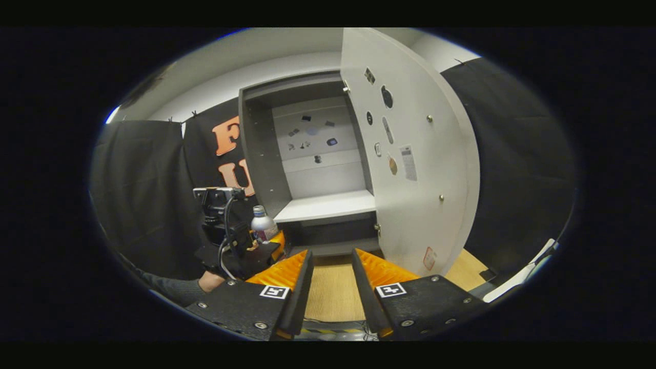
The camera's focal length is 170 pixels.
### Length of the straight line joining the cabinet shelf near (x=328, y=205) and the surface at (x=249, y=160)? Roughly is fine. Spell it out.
Three hundred eighty-four millimetres

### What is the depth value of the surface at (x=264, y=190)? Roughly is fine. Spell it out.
Five hundred sixty-nine millimetres

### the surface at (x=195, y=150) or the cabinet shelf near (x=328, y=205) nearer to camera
The cabinet shelf near (x=328, y=205)

